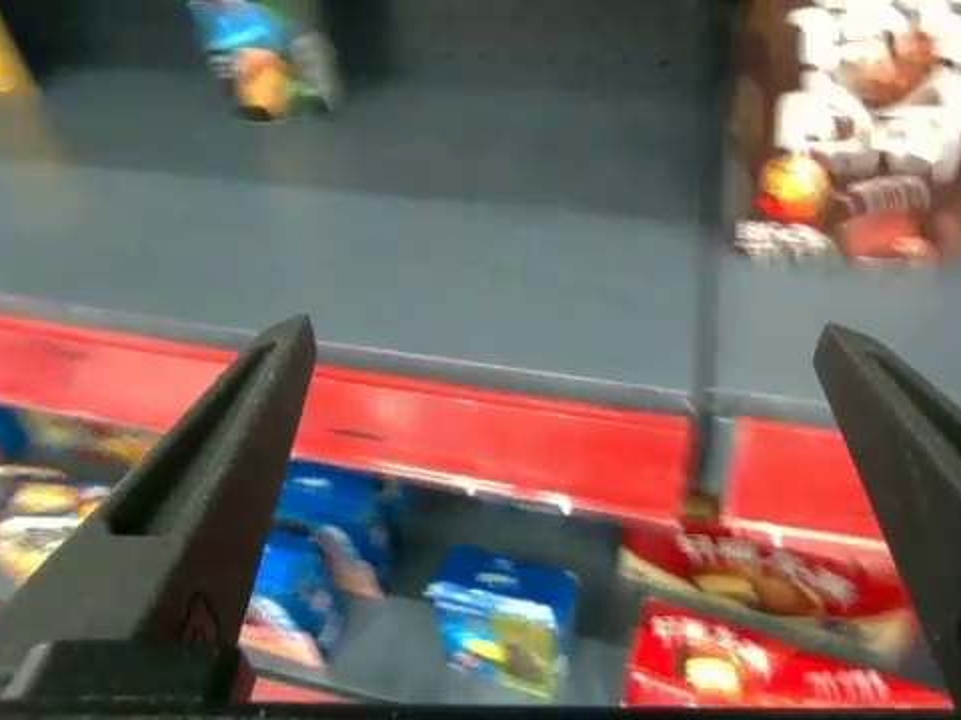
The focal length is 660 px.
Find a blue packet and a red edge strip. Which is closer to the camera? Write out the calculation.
Blue packet: at (501, 599), depth: about 46.1 cm
Red edge strip: at (563, 453), depth: about 24.7 cm
Comparison: 24.7 < 46.1
Answer: red edge strip
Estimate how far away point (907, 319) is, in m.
0.270
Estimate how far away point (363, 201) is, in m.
0.345
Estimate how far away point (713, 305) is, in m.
0.277
